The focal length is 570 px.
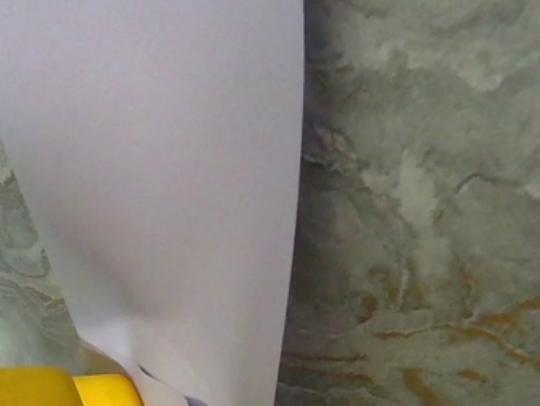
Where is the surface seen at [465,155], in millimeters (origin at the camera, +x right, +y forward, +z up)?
(23, 70, 5)

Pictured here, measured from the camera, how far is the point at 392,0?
0.07 meters

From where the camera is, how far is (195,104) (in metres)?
0.10

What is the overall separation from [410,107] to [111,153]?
6.7cm

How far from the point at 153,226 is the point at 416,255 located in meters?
0.06

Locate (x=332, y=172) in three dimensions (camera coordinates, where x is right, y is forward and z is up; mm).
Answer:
(9, 84, 4)

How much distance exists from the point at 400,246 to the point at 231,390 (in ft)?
0.16

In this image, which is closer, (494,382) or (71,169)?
(494,382)

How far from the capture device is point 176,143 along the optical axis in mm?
103

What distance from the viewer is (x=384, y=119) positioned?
76 millimetres

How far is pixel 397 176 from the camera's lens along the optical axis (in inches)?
3.02

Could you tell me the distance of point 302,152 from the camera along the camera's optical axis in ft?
0.28

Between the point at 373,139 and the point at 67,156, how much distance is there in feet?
0.26

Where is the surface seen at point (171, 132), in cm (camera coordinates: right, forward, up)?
(-1.8, 10.3, 1.3)

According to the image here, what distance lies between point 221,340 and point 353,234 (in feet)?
0.13

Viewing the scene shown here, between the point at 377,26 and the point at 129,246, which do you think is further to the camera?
the point at 129,246

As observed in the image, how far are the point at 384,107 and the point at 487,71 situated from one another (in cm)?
1.3

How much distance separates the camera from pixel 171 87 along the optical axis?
0.10 metres

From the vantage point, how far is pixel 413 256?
0.256ft

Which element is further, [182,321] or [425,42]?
[182,321]

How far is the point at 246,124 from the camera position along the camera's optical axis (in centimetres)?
9.2
